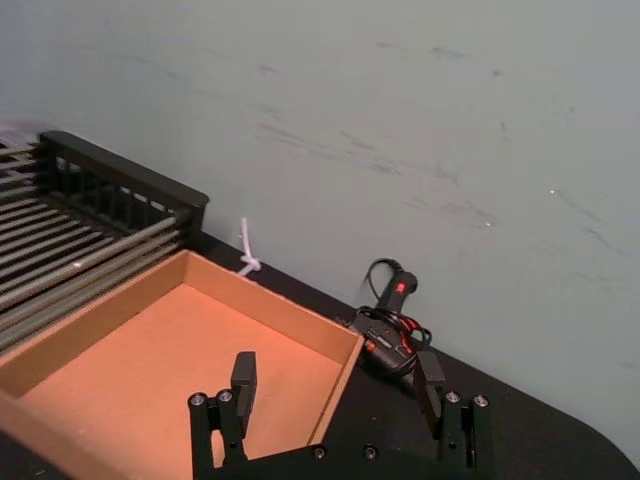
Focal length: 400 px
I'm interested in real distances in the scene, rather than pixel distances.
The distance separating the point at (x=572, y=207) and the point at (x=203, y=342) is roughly 355 mm.
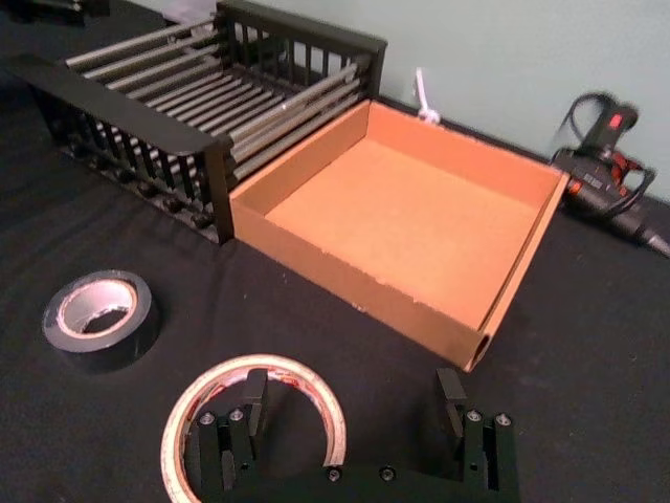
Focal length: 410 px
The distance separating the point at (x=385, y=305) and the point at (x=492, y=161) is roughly 195 mm.
